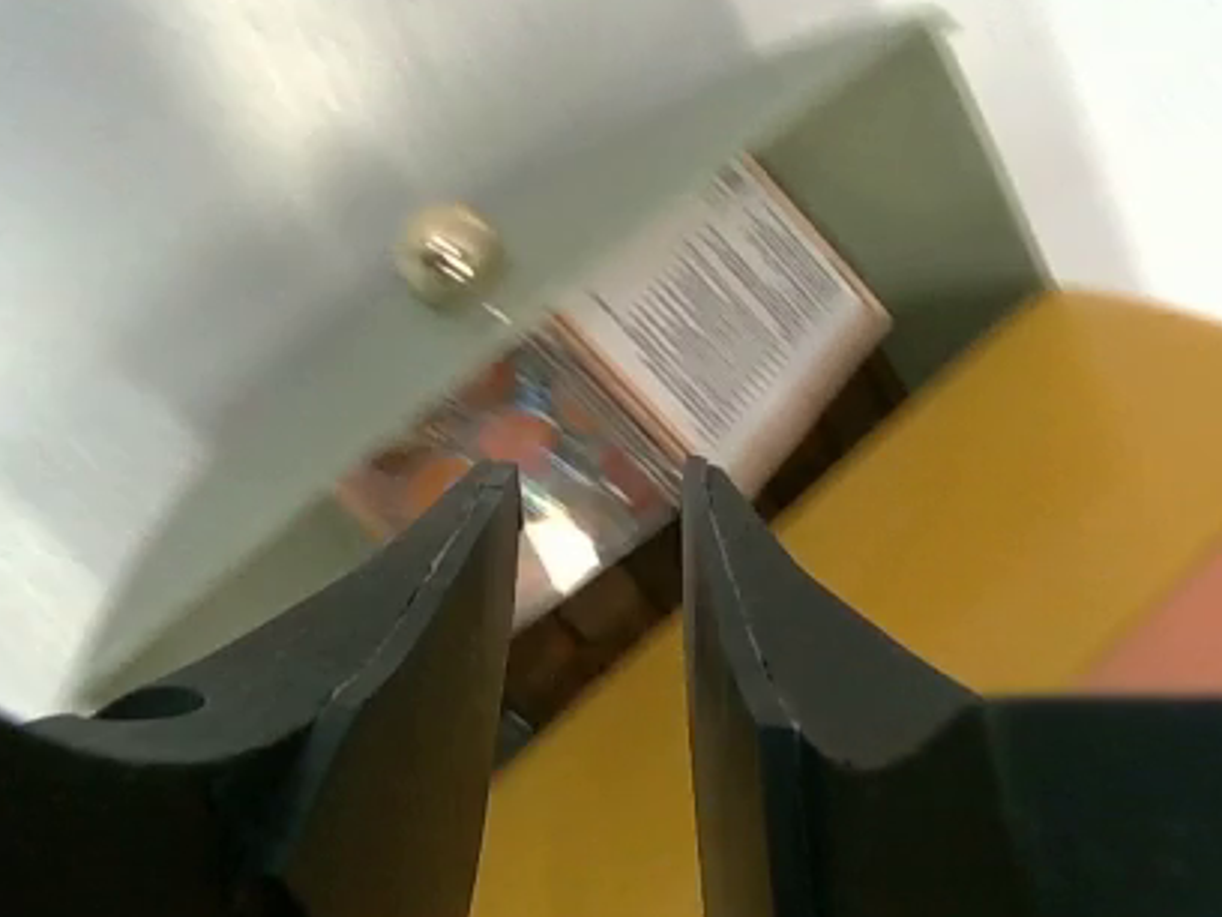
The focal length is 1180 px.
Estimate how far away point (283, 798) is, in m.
0.05
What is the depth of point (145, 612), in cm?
21.8
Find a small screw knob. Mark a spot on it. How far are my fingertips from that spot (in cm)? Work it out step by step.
Where the fingertips would meet: pixel (598, 487), depth ≈ 14.9 cm
Small screw knob: pixel (441, 253), depth ≈ 24.8 cm
Forward = object depth - fingertip depth = 24.8 - 14.9 = 9.9 cm
Right of the fingertips ≈ -3.7 cm
Down from the fingertips ≈ -3.8 cm
Distance = sqrt(forward^2 + right^2 + down^2) = sqrt(9.9^2 + (-3.7)^2 + (-3.8)^2) = 11.2 cm
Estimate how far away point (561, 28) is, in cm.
30.6
